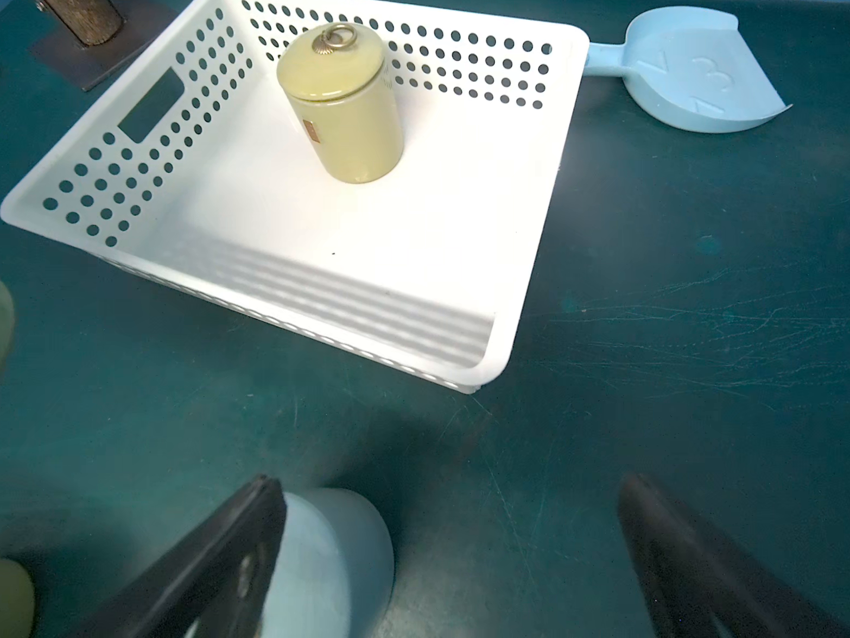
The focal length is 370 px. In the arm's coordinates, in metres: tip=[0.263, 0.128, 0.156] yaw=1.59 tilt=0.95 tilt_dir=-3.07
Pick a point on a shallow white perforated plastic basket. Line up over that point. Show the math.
Shallow white perforated plastic basket: pixel (318, 307)
Spot straight below the gripper: (463, 506)
Offset right in the image ≈ -0.112 m
Offset up in the image ≈ 0.128 m
Image right, in the arm's axes = (cos(yaw), sin(yaw)) = (cos(1.59), sin(1.59)) = (-0.019, 1.000)
Image up, in the arm's axes = (-sin(yaw), cos(yaw)) = (-1.000, -0.019)
Move = offset right × image right + offset up × image up = -0.112 × (-0.019, 1.000) + 0.128 × (-1.000, -0.019) = (-0.126, -0.114) m
Target = tip + move = (0.263, 0.128) + (-0.126, -0.114) = (0.137, 0.014) m
Length of the move = √((-0.126)² + (-0.114)²) = 0.170 m
Lined up before moving (within 0.02 m)? 0.170 ≥ 0.02, so no
